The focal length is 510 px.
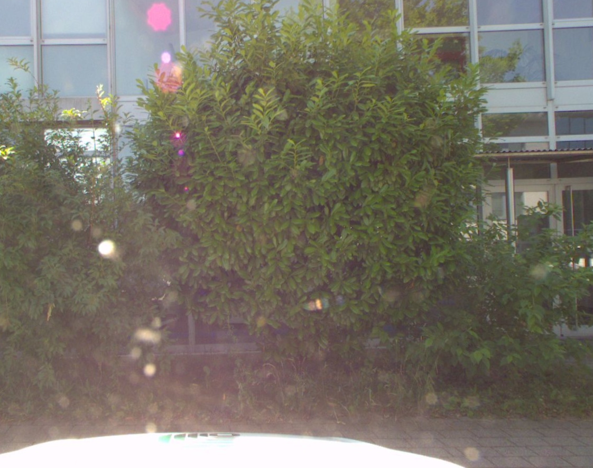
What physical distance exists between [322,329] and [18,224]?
289 centimetres

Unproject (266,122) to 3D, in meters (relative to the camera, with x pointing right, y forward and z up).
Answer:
(-0.27, 4.17, 0.89)

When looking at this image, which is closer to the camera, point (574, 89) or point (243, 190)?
point (243, 190)

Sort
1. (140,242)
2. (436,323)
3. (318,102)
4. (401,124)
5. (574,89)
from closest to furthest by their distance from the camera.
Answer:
1. (140,242)
2. (318,102)
3. (401,124)
4. (436,323)
5. (574,89)

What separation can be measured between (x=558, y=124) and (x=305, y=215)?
26.5ft

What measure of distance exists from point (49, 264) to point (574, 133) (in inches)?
422

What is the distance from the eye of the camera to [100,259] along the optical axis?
3899 millimetres

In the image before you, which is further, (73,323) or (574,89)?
(574,89)

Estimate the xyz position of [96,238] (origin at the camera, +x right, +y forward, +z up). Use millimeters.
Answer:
(-1754, 4221, -37)

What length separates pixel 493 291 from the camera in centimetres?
484

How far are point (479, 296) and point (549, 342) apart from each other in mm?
634

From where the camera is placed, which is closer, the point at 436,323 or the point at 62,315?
the point at 62,315

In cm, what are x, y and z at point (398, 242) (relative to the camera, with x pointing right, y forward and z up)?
(82, 466, -7)

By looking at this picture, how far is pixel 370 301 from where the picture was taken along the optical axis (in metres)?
4.98

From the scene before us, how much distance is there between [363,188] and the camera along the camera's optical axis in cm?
444

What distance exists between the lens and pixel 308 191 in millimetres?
4392

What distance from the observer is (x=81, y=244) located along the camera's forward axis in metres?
4.14

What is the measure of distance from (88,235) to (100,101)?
1.28 m

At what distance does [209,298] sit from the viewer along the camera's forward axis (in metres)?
4.53

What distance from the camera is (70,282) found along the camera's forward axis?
3.71m

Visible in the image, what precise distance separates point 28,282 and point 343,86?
2.99m

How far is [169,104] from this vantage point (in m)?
4.84

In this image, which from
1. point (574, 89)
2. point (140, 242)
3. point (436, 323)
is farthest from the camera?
point (574, 89)
